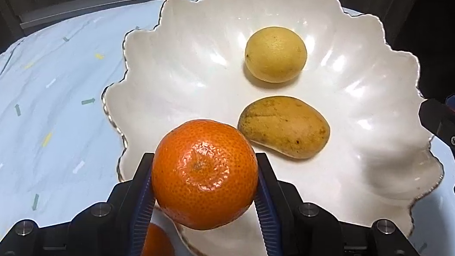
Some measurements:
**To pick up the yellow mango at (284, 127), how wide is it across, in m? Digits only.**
0.047

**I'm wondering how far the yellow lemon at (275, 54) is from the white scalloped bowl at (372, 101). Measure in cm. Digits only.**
12.1

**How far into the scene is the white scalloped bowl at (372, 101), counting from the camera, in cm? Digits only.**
23.8

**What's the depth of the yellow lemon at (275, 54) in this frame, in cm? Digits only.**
22.9

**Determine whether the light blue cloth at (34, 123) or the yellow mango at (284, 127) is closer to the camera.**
yellow mango

